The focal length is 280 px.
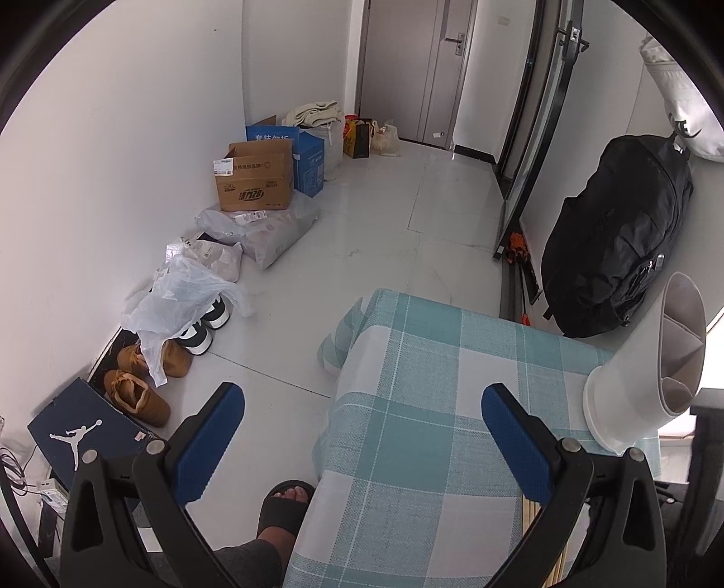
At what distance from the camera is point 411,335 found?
10.69 inches

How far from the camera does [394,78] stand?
5.426ft

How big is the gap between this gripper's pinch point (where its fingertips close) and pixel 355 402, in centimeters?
10.1

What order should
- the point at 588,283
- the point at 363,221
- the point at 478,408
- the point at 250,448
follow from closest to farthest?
the point at 478,408
the point at 588,283
the point at 250,448
the point at 363,221

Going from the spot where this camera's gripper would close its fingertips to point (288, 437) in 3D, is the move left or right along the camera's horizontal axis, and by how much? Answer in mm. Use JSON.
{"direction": "left", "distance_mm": 168}

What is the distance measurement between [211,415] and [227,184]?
96.5 centimetres

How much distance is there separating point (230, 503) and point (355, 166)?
66.20 inches

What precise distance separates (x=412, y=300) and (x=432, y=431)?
5.61 inches

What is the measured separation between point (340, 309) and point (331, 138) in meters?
0.89

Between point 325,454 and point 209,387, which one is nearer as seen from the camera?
point 325,454

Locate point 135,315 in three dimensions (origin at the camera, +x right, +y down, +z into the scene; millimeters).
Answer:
(-583, 18, 545)

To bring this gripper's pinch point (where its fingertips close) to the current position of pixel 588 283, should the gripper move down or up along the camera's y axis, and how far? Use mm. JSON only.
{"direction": "up", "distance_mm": 82}

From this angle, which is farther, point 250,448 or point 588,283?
point 250,448

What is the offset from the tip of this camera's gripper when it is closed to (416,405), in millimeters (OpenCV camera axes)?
(47, 48, 95)

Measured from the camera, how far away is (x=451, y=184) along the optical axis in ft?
4.93

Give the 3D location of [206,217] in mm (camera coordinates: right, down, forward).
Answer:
(-559, -330, 856)

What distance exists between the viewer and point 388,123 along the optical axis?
6.521 feet

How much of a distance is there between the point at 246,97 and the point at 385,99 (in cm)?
145.1

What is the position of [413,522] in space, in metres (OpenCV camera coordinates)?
(0.039, 0.160, 0.161)

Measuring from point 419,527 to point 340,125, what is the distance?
1.50 metres

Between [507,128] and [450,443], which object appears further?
[507,128]

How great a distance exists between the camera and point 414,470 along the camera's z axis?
189mm

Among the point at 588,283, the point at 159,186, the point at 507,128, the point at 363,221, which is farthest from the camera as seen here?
the point at 507,128

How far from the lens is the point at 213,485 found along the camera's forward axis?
18.91 inches

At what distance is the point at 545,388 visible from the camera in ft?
0.80

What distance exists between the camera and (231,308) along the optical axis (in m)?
0.79

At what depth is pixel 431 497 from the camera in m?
0.17
